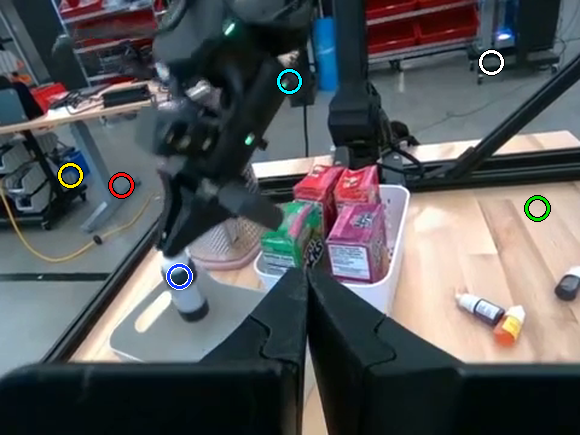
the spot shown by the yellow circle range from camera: 10 feet.
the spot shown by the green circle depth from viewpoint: 2 feet.
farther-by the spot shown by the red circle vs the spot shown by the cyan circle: 9 feet.
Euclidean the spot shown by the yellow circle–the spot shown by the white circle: 14 feet.
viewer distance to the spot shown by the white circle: 14 feet.
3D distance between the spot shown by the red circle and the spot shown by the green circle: 10 feet.
